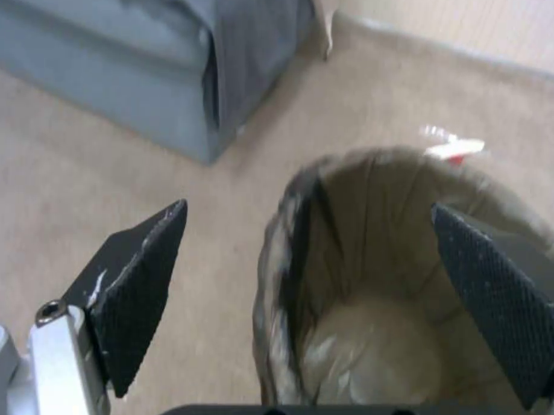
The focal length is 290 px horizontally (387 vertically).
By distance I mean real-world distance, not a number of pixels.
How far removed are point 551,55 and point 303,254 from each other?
1.12 m

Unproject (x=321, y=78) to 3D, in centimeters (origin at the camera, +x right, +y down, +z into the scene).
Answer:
(12.6, -27.3, 83.9)

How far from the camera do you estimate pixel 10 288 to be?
441 mm

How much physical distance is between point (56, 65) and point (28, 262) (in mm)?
352

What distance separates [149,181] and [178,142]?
8.2 cm

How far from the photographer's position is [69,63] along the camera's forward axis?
2.020ft

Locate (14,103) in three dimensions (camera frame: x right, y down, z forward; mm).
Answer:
(-601, -178, 675)

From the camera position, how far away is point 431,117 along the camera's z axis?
77.5 cm

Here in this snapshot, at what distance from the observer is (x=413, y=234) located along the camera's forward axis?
30.0 cm

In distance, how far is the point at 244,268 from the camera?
0.50 m

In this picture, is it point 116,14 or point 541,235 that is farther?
point 116,14

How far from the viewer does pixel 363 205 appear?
28.0 centimetres

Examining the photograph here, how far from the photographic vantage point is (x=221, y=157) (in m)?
0.63

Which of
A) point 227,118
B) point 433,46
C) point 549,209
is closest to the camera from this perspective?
point 227,118

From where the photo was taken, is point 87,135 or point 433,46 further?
point 433,46

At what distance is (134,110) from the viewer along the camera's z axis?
60.5 cm

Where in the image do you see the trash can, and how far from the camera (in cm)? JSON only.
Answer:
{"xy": [372, 243], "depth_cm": 31.5}

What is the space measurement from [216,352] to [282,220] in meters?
0.26
